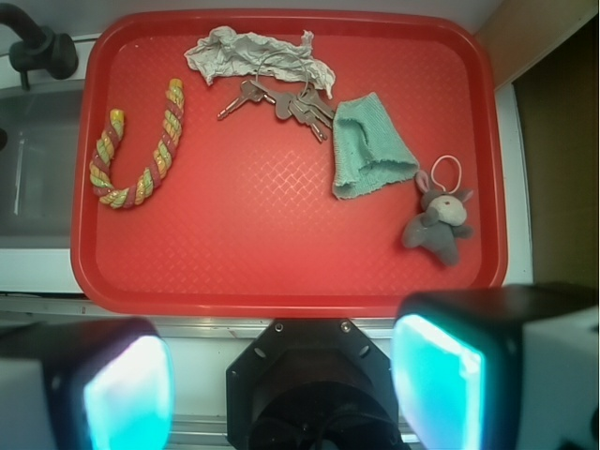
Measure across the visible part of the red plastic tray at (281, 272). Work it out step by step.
Physical span ≈ 40.2 cm
Edge pixels: (78, 163), (500, 163)
Span in the image = 500 − 78 = 422 px
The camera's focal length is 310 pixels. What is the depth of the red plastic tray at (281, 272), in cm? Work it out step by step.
Distance from the camera = focal length × physical span / span in the image = 310 × 40.2 / 422 = 29.5 cm
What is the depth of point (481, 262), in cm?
29.4
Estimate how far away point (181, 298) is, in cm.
27.8
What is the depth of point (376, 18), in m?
0.301
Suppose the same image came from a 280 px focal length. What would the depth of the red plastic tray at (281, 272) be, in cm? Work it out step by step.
Distance from the camera = focal length × physical span / span in the image = 280 × 40.2 / 422 = 26.7 cm
